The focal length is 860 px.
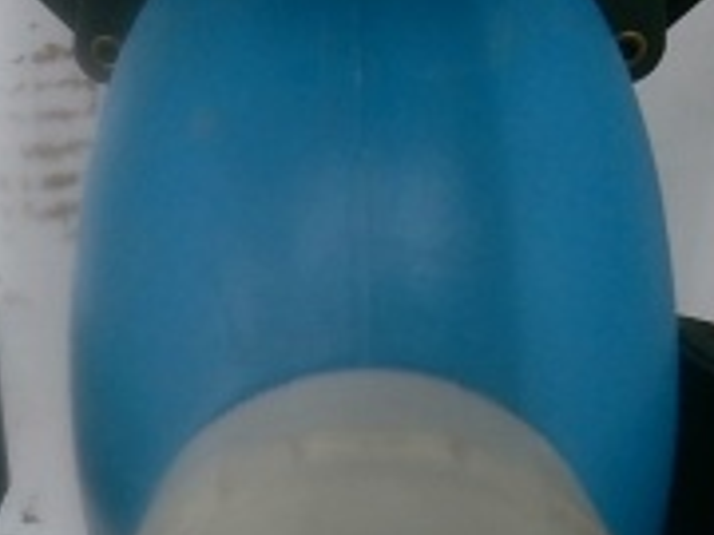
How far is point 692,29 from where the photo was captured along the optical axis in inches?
12.21

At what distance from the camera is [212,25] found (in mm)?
72

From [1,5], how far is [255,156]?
0.278m

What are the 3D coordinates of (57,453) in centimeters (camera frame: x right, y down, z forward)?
(-11.8, 7.3, 32.2)

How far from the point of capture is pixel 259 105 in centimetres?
6.8

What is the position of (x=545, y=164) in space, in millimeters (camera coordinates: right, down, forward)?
(13, -7, 65)

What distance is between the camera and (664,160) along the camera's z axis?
0.316 m

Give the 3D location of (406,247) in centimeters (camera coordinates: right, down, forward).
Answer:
(0.3, -0.1, 5.6)

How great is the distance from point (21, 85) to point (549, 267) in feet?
0.914

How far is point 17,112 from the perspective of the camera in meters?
0.304

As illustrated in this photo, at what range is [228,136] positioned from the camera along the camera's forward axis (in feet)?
0.211

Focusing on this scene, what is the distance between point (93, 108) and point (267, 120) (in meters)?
0.259

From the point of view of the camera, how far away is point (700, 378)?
105mm

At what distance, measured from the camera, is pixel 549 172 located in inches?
2.58

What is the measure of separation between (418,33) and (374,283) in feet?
0.056

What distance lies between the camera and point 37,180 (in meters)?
0.308

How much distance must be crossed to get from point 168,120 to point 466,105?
2.2cm

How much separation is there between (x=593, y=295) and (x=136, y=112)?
0.041 meters
